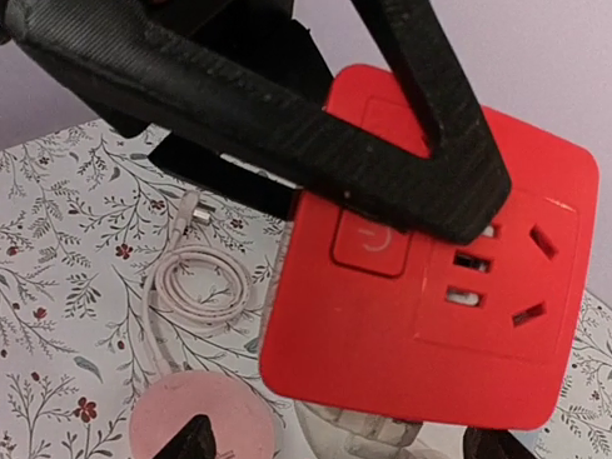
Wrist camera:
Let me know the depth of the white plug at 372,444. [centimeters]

8.5 cm

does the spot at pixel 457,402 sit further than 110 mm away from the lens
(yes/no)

no

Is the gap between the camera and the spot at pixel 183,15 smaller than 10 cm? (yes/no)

yes

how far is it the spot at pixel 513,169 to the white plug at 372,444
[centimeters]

6.4 cm

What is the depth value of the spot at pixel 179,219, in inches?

16.6 in

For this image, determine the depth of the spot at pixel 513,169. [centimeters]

7.0 cm

